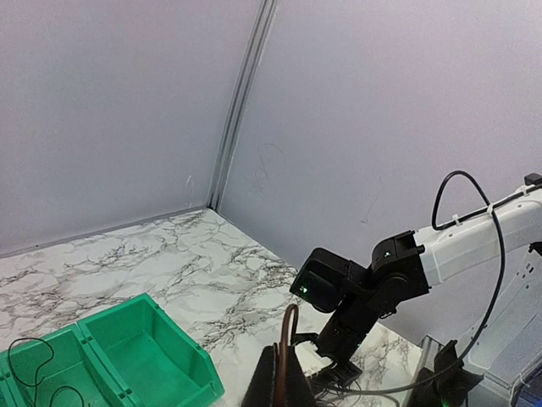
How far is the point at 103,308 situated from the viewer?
412mm

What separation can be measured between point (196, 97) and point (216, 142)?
0.163m

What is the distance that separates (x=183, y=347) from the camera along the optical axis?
346 millimetres

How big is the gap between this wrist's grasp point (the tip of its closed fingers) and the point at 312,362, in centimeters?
29.2

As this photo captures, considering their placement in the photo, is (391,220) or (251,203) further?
(251,203)

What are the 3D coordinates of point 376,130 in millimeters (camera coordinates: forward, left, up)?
(585, -219, 173)

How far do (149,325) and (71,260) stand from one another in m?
0.249

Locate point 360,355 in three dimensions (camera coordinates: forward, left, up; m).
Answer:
(0.488, -0.163, -0.283)

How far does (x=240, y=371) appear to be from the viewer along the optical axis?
0.397 metres

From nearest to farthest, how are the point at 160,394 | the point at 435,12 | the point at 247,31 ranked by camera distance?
the point at 160,394 → the point at 435,12 → the point at 247,31

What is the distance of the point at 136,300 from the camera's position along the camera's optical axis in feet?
1.201

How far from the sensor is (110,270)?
497 millimetres

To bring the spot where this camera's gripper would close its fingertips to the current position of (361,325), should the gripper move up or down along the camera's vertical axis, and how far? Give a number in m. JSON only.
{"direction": "down", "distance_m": 0.095}

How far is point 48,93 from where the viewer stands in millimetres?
382

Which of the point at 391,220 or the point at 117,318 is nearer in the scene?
the point at 117,318

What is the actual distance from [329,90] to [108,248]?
2.031 feet

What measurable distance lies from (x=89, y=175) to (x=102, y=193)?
6.1cm

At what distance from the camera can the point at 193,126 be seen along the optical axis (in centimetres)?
70.9

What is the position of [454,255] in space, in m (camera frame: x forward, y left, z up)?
(0.275, -0.199, -0.052)

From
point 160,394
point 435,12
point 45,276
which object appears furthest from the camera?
point 435,12

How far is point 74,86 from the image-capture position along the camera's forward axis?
418 millimetres

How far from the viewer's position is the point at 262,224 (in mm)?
819

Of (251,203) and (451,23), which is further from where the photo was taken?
(251,203)

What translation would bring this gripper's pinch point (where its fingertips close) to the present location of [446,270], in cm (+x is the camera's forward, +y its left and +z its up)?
(18.7, -19.2, -1.6)

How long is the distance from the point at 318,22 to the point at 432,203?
0.511 metres

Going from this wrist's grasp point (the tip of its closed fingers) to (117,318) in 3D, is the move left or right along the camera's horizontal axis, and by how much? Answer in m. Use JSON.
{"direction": "left", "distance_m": 0.225}

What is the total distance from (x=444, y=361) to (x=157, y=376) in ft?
1.435
